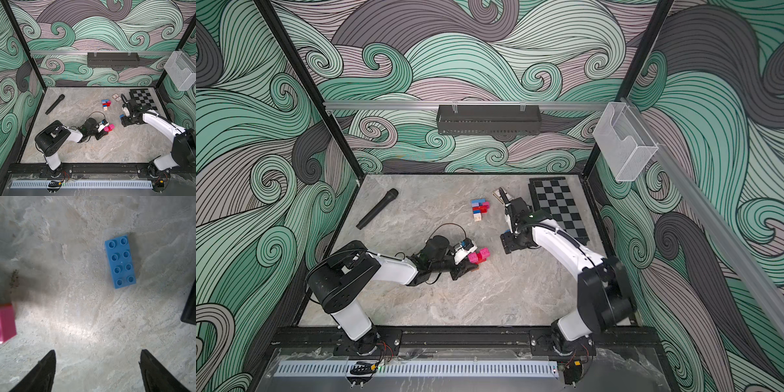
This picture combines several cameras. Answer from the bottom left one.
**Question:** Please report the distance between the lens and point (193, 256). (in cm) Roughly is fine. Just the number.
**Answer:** 17

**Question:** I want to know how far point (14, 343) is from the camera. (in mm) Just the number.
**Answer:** 194

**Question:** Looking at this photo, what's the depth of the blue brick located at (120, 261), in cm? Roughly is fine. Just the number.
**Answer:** 15

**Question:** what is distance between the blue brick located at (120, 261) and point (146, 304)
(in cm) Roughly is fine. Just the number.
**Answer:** 8

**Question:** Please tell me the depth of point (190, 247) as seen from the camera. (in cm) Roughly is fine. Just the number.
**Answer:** 17

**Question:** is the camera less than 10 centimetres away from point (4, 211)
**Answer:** no

